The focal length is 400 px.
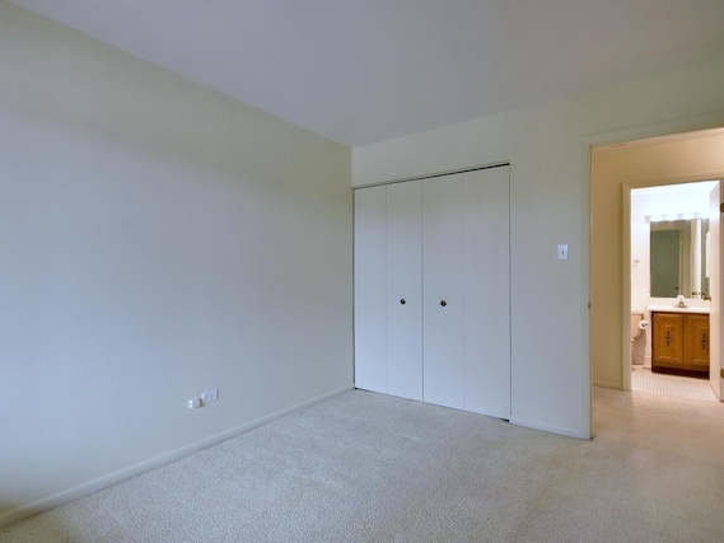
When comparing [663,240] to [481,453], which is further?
[663,240]

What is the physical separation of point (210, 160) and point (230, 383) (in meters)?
1.57

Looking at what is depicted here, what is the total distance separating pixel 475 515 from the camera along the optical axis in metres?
1.95

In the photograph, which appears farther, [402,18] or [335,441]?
[335,441]

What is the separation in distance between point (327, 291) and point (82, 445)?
2163 millimetres

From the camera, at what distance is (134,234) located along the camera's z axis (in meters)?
2.28

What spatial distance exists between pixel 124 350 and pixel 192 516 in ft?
3.19

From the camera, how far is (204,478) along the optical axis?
2.26 metres

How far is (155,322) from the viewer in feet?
7.83

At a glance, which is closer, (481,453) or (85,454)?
(85,454)

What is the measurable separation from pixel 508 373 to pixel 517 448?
627 millimetres

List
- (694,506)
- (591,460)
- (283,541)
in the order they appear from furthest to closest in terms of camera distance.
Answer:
(591,460)
(694,506)
(283,541)

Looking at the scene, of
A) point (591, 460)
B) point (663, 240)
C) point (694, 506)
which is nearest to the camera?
point (694, 506)

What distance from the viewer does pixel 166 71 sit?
245cm

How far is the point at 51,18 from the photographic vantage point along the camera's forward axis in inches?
76.2

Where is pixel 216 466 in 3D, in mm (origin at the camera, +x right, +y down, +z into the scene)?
(-889, 1188, 2411)

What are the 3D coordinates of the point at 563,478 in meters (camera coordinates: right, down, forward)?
(1.13, 1.17, 2.31)

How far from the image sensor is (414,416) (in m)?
3.30

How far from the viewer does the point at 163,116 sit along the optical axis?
2439 millimetres

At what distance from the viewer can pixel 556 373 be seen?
9.81ft

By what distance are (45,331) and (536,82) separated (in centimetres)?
321

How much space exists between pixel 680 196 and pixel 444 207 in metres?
3.52

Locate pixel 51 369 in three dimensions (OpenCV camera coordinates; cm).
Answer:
(-156, 49, 195)
